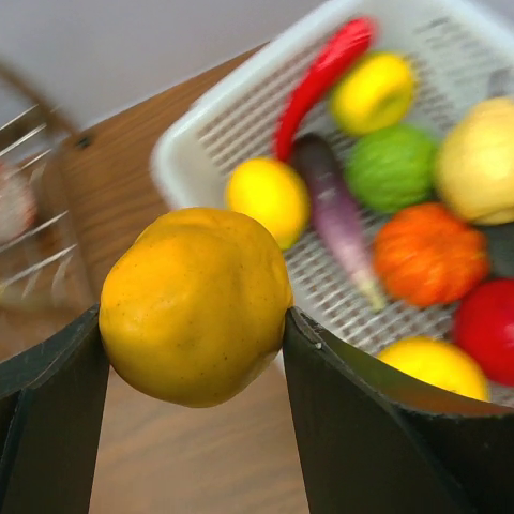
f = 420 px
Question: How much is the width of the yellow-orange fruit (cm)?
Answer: 5.8

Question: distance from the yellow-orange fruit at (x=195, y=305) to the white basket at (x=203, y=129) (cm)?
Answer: 27.7

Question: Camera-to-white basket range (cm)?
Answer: 35.9

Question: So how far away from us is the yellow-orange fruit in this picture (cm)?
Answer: 11.2

